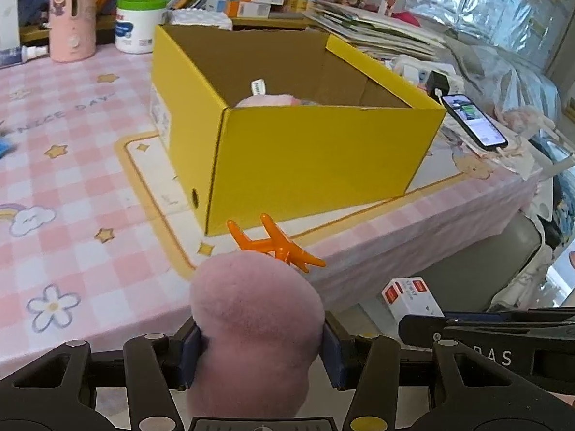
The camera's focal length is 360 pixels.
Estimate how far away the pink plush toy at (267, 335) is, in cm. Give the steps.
Physical size ≈ 4.2 cm
Edges: (202, 333), (321, 337)
Apparent size = √((321 − 202)² + (337 − 333)²) = 119 px
Depth = focal length × physical size ÷ apparent size = 360 × 4.2 ÷ 119 = 12.7 cm
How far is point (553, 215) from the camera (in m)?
1.187
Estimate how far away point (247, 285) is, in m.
0.119
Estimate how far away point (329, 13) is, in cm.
73.1
